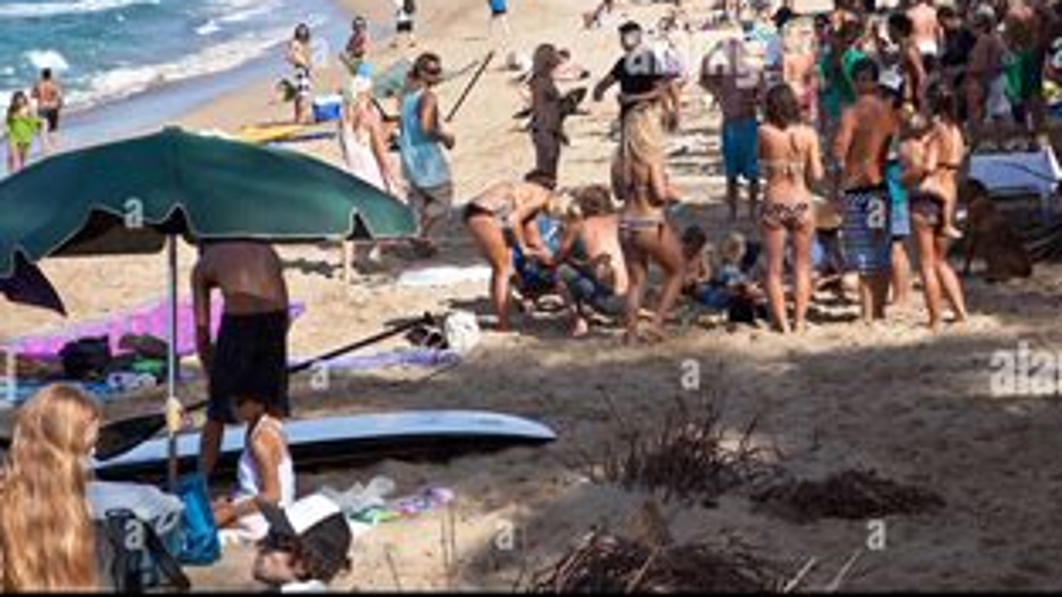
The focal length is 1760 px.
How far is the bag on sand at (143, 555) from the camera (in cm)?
605.9
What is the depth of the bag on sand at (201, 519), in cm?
691.0
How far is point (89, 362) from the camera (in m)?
10.328
